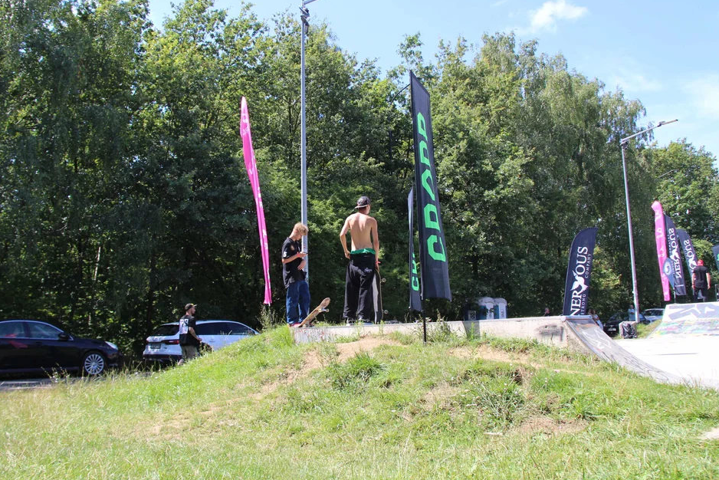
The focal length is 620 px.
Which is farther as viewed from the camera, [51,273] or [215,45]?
[215,45]

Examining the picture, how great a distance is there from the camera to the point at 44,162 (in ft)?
63.9

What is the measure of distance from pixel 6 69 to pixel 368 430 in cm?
1832

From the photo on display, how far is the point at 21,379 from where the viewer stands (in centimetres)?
1523

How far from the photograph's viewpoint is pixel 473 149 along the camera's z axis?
1257 inches

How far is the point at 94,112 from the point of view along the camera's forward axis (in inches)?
811

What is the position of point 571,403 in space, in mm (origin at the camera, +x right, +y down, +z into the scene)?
(1724, 1331, 5168)

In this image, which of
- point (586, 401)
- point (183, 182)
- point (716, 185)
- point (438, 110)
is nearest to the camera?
point (586, 401)

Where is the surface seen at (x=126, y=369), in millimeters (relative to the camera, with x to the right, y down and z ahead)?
(-3963, 2205, 10519)

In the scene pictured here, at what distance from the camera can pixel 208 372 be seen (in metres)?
8.42

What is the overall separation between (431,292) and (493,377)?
66.0 inches

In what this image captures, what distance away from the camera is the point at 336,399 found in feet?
20.2

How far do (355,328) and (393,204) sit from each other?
76.9 ft

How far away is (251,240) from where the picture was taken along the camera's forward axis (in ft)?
77.9

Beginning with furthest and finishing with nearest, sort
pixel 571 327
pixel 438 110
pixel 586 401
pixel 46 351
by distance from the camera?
pixel 438 110
pixel 46 351
pixel 571 327
pixel 586 401

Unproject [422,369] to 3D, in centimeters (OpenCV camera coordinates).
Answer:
(61, 125, 611)

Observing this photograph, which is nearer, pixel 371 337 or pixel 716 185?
pixel 371 337

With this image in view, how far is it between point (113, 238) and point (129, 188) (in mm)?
2207

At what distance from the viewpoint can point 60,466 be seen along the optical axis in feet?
14.4

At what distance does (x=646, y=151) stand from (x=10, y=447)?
47721mm

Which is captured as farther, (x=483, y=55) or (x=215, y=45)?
(x=483, y=55)

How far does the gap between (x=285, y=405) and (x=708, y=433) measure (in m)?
3.72

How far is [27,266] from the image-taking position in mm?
19532
